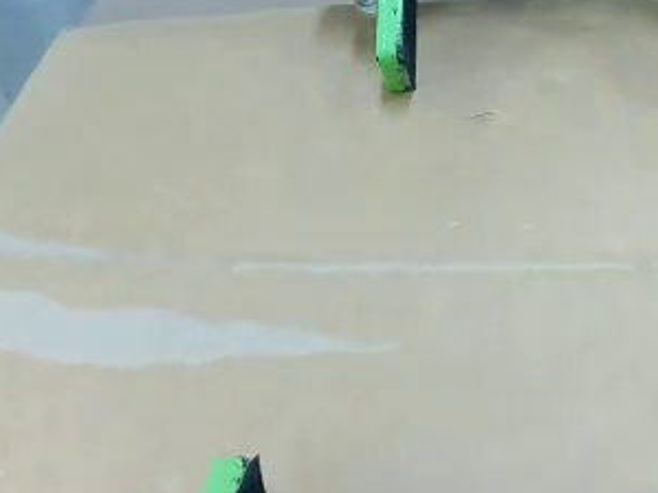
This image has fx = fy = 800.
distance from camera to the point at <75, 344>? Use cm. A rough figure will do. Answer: approximately 18 centimetres
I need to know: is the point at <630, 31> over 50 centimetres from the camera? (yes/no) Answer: no
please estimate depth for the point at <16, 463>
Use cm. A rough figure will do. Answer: approximately 16 centimetres
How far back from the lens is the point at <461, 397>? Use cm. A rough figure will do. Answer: approximately 16 centimetres
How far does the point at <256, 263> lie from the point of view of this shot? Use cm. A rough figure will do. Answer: approximately 19 centimetres
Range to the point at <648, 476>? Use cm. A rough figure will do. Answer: approximately 14 centimetres
